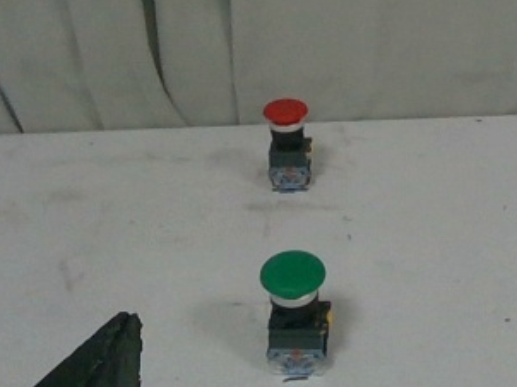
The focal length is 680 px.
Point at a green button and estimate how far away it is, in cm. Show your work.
Position in the image: (293, 274)
Edge pixels: (261, 274), (324, 274)
Size in pixels = 324 − 261 = 63 px
True size ≈ 3.6 cm
Depth = focal length × true size / size in pixels = 680 × 3.6 / 63 = 38.9 cm
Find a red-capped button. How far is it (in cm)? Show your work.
Position in the image: (281, 112)
Edge pixels: (264, 112), (307, 112)
Size in pixels = 307 − 264 = 43 px
True size ≈ 3.6 cm
Depth = focal length × true size / size in pixels = 680 × 3.6 / 43 = 56.9 cm
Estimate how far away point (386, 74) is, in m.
0.68
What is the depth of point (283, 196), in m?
0.60
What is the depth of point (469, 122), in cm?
70.9
